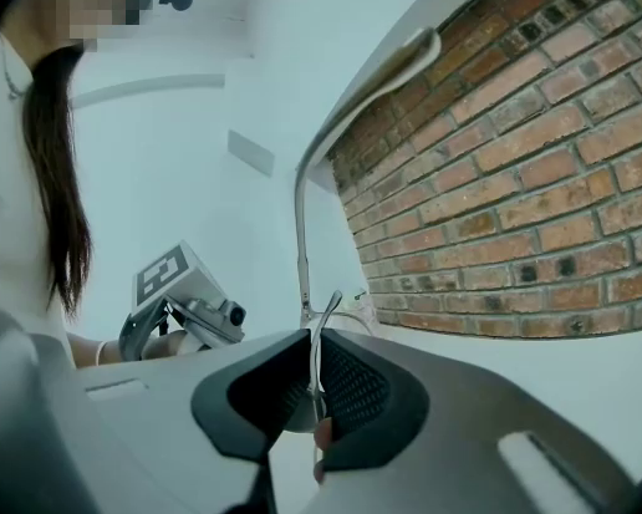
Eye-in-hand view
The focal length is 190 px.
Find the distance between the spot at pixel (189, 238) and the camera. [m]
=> 0.545 metres
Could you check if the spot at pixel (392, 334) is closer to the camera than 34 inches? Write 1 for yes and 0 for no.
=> 1
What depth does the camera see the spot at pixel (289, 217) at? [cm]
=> 66.8 centimetres
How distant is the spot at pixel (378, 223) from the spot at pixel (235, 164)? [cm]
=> 56.7 centimetres
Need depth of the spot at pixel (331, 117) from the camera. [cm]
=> 43.5 centimetres
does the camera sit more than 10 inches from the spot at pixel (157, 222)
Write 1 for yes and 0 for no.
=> 1
